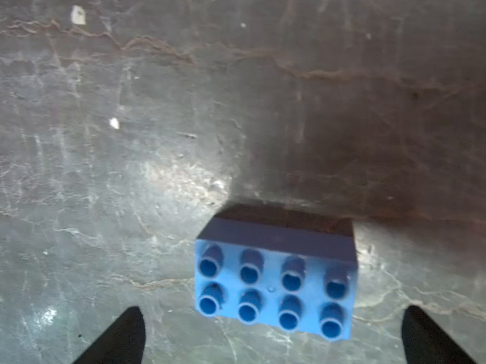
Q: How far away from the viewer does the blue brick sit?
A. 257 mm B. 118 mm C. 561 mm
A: B
